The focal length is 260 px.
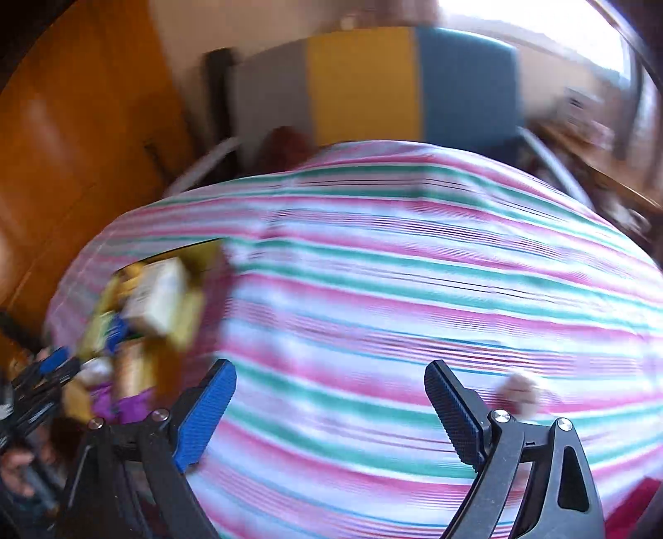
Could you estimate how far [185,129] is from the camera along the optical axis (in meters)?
1.073

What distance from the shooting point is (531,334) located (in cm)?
21.2

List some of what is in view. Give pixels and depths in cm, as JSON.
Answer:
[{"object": "striped cloth", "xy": [414, 290], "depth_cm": 27.4}]

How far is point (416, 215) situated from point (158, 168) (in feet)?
4.280

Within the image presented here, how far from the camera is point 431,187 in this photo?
1.138ft

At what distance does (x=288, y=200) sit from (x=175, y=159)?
1146mm

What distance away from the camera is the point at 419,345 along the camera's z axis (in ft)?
0.771

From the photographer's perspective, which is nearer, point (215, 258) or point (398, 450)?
point (398, 450)

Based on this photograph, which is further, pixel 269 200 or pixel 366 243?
pixel 269 200

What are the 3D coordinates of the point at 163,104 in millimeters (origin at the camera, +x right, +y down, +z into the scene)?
(-886, -990, 867)

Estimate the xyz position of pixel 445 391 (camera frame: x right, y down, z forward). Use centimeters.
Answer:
(4.5, 3.9, 8.6)

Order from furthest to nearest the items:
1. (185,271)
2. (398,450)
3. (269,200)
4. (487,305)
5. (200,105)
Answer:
1. (200,105)
2. (269,200)
3. (185,271)
4. (487,305)
5. (398,450)

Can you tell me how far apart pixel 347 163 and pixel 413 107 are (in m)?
0.504

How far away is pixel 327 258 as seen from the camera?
0.321m

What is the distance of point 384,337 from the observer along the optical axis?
24.7 centimetres

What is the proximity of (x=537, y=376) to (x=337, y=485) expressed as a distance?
21.8 centimetres

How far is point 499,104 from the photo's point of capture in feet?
1.707

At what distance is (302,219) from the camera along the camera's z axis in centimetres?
38.0
